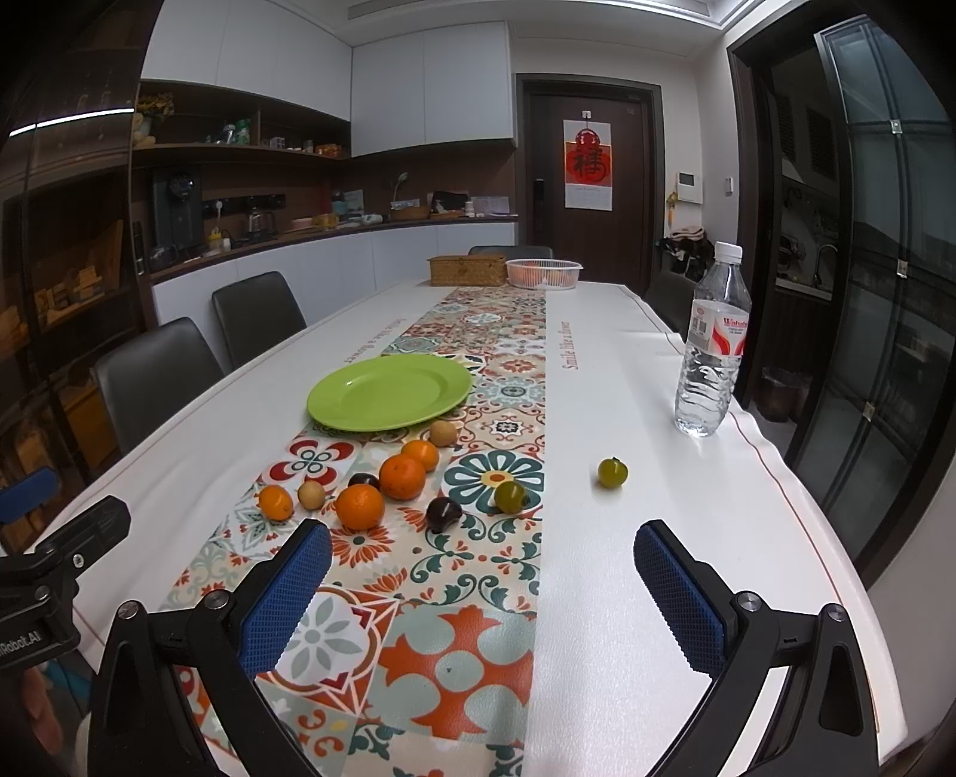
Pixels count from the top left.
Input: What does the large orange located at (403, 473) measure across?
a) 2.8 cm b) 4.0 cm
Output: b
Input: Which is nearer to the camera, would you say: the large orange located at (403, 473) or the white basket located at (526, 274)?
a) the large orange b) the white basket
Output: a
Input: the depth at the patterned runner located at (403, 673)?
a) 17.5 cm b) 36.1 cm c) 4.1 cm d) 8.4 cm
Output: a
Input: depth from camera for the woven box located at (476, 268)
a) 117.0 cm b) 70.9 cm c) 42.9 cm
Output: a
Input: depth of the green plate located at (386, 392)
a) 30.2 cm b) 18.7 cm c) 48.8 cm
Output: c
